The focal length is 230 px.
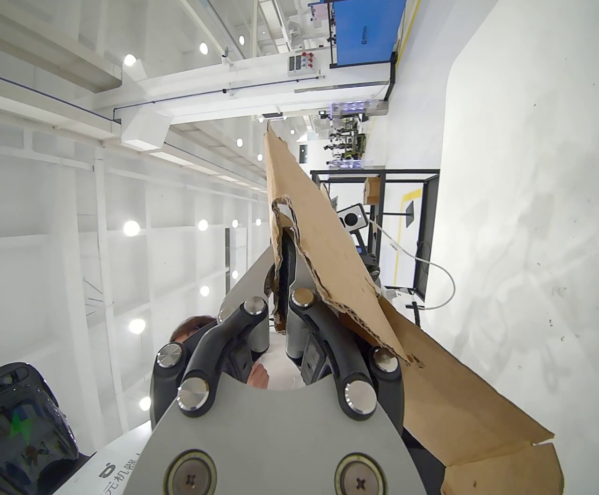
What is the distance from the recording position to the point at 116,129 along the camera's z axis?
255.3cm

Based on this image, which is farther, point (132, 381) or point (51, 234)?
point (132, 381)

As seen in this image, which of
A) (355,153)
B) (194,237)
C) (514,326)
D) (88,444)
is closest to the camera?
(514,326)

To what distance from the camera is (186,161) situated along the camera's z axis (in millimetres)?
3480

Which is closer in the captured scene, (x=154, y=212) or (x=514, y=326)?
(x=514, y=326)

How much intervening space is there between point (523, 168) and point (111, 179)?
12.429ft

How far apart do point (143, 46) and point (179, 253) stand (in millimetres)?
3133

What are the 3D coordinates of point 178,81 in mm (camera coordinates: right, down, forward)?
(-1364, -2013, 2760)

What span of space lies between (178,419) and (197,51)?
203.67 inches

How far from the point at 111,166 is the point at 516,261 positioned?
3.823 m

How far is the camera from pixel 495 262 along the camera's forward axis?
30.8 centimetres

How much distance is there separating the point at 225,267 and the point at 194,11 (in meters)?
4.458

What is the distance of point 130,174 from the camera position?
309.8 cm

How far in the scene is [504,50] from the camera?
269mm

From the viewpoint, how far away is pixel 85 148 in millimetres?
2625

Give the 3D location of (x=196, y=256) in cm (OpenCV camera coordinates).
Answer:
(-171.4, 30.1, 429.7)

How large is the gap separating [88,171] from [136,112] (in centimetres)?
92.7

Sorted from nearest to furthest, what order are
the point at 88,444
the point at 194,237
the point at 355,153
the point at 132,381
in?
the point at 88,444
the point at 132,381
the point at 194,237
the point at 355,153

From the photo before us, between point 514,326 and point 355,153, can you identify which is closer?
point 514,326

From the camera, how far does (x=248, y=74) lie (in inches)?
115.85

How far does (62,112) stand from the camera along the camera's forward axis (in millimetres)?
2069

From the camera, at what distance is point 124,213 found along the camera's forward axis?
310.5cm

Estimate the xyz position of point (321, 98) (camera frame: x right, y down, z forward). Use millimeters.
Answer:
(529, -2146, 3300)
